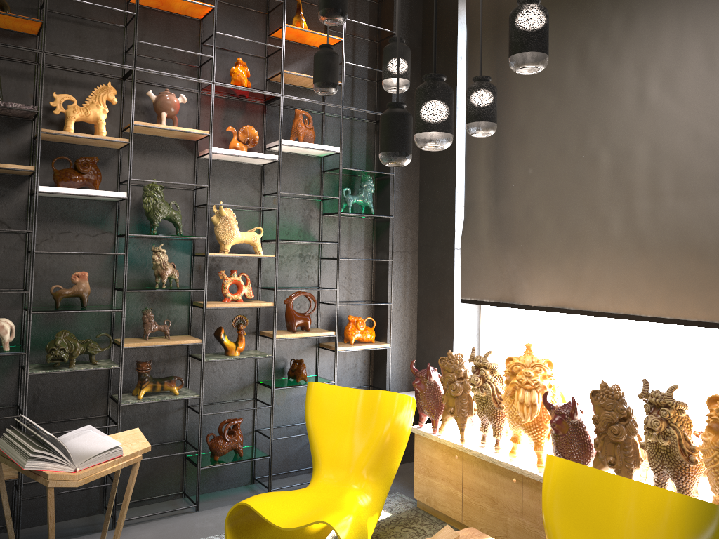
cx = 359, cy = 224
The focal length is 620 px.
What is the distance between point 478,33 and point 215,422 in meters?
3.38

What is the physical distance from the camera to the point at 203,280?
14.0 feet

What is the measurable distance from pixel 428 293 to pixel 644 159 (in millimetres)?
2016

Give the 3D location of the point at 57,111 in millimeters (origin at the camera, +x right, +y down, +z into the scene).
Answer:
(-1776, -666, 3649)

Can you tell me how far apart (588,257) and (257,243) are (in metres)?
2.13

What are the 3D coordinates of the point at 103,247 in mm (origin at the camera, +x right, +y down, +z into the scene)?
(-1608, 144, 3902)

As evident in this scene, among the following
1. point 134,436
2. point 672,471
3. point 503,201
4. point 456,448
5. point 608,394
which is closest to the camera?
point 672,471

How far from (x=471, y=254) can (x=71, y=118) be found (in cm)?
280

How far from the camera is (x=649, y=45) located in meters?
3.48

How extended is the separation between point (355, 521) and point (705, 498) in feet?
5.41

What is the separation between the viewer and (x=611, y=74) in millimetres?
3673

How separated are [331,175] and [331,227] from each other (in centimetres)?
41

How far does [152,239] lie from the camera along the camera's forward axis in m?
4.07

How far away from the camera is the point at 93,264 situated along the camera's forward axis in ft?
12.7

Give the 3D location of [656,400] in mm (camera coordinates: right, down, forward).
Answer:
(1270, 751, 2652)

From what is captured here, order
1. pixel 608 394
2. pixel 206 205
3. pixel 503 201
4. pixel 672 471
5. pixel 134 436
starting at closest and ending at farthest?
pixel 672 471 → pixel 608 394 → pixel 134 436 → pixel 206 205 → pixel 503 201

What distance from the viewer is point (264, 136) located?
4.54 m

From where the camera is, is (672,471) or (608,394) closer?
(672,471)

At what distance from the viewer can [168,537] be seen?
11.6 feet

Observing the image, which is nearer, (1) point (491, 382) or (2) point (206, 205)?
(1) point (491, 382)

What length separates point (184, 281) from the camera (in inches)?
165

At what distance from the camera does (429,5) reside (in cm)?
512

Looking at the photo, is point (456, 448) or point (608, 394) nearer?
point (608, 394)
